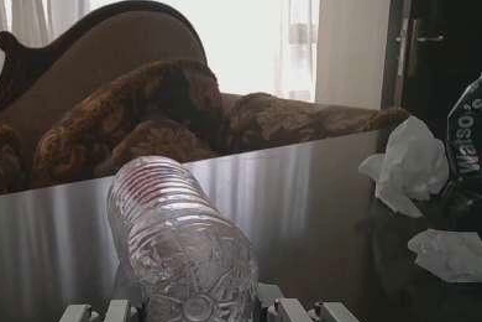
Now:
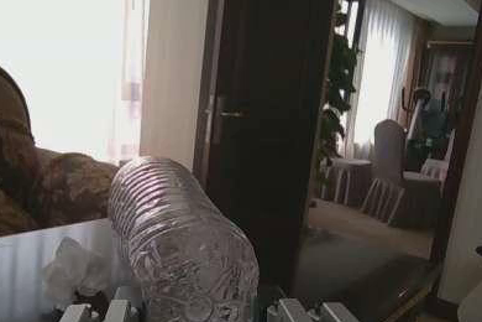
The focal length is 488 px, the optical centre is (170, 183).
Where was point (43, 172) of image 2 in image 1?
[230, 114]
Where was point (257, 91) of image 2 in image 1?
[461, 9]
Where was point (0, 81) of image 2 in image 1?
[178, 24]
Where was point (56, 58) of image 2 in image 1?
[221, 3]
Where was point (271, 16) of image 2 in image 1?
out of view
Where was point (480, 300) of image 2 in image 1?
out of view
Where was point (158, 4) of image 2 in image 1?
out of view
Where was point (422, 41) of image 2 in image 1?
out of view
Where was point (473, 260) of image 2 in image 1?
out of view
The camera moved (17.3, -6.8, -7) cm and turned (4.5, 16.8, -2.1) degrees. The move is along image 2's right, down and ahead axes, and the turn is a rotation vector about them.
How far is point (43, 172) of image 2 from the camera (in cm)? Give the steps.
In image 1: (230, 114)
Lens distortion: small
With the camera's turn undone = (230, 114) rotated by (-4.5, -16.8, 2.1) degrees = (88, 152)
Shift in x = 88 - 43 = 45 px
Pixels from centre = 88 - 170 = -82 px
Depth = (focal length · move right - pixels from centre · move ahead) / shift = (488 · 17.3 - (-82) · (-7)) / 45 = (8442.4 - 574) / 45 = 7868.4 / 45 = 174.9 cm
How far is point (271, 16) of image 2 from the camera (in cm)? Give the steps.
In image 1: out of view, so can't triangulate
Depth by eye ≈ 241.9 cm
